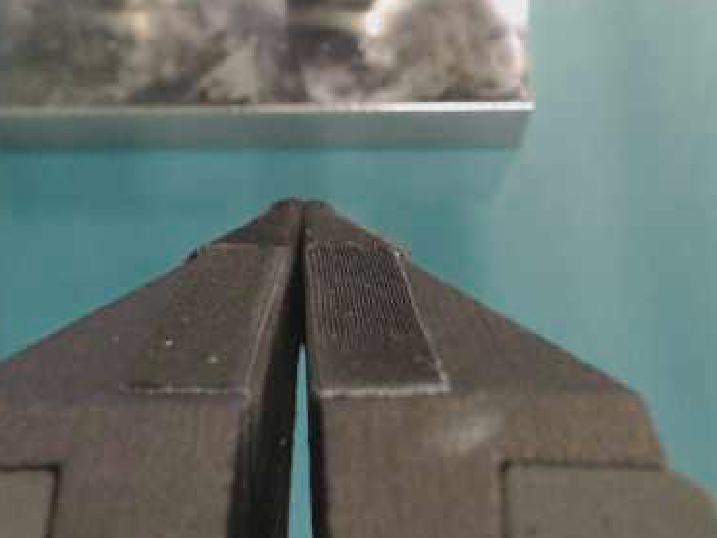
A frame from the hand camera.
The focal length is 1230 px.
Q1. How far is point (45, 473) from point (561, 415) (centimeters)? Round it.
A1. My estimate is 4 cm.

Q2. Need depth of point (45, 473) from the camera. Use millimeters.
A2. The camera is 81 mm from point (45, 473).

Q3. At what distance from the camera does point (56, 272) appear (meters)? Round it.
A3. 0.33 m.

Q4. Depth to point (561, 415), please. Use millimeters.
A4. Depth: 86 mm.

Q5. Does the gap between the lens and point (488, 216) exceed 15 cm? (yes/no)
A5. Yes.

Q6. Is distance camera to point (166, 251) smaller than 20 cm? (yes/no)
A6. No.

